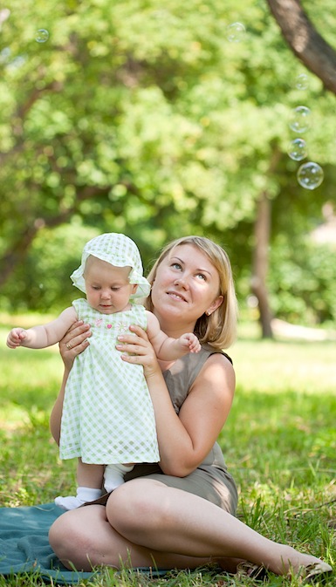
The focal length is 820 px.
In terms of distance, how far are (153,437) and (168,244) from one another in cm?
80

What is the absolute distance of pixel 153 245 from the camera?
2342 centimetres

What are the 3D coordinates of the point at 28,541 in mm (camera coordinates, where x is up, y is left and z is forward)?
(-840, 473, 2766)

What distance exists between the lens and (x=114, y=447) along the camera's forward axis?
8.12 feet

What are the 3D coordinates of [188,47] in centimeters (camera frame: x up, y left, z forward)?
(399, -34, 1322)

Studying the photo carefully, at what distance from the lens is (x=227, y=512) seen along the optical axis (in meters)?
2.48

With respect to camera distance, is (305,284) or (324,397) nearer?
(324,397)

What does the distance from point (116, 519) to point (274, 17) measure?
2874mm

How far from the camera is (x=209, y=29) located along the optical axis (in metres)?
13.5

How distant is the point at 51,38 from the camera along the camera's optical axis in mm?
11281

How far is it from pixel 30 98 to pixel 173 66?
3.02 metres

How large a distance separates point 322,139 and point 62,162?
5180 mm

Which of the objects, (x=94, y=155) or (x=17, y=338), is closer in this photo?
(x=17, y=338)

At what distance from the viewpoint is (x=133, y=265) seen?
2.54 metres

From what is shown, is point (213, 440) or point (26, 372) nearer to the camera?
point (213, 440)

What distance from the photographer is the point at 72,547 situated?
2.50m

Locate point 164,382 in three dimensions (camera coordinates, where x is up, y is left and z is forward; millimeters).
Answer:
(-286, 11, 2621)

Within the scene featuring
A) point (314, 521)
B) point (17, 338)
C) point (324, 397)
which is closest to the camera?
point (17, 338)

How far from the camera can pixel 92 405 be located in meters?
2.50

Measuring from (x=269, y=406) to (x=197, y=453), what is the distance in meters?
4.16

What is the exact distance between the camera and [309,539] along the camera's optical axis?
111 inches

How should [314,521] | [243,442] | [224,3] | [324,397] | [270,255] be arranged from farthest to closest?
1. [270,255]
2. [224,3]
3. [324,397]
4. [243,442]
5. [314,521]

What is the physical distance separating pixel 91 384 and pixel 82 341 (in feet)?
0.45
